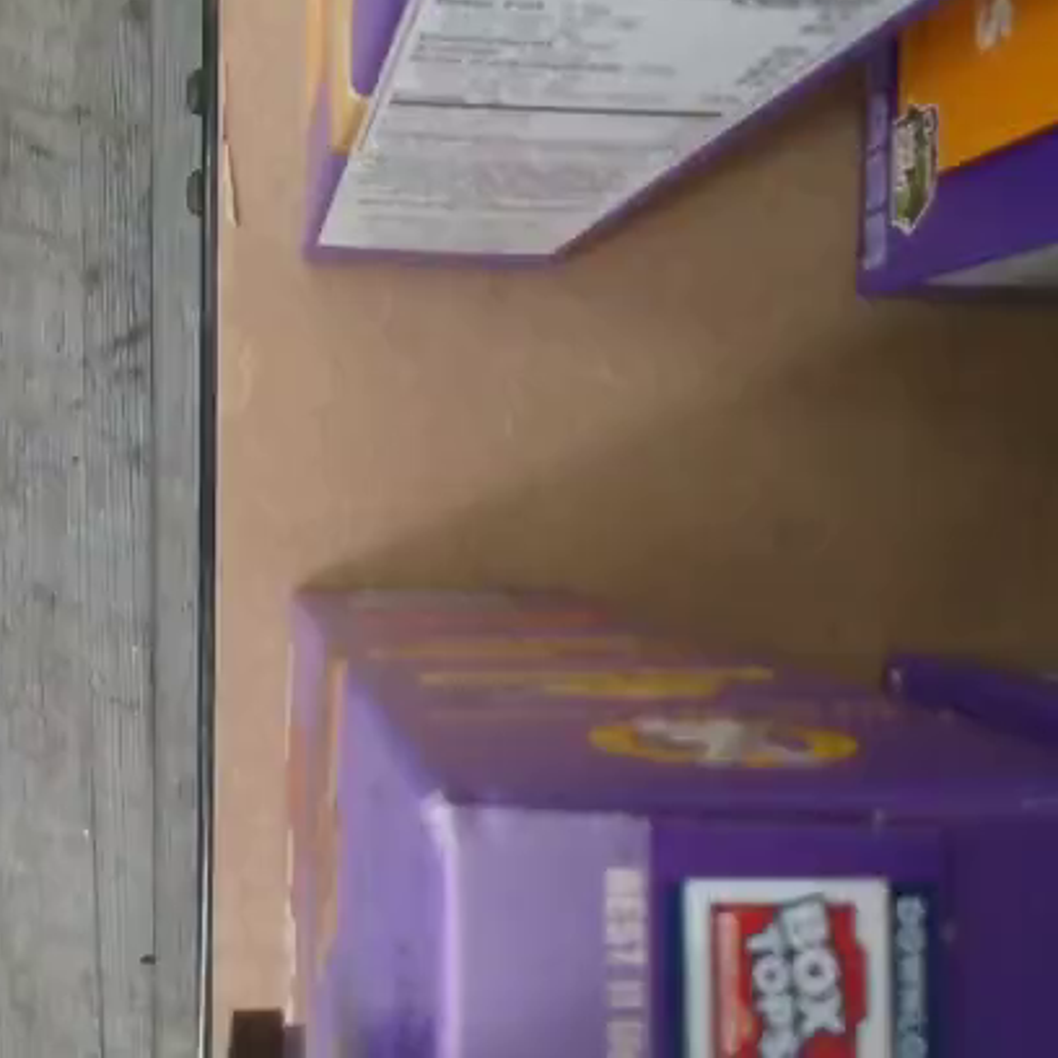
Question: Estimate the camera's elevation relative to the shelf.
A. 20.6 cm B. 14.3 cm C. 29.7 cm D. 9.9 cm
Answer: C

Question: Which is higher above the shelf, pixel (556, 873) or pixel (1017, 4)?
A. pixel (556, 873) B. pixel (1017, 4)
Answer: A

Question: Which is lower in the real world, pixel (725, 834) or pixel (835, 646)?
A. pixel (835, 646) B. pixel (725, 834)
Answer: A

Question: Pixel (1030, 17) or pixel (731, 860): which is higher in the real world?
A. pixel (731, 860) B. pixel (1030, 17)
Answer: A

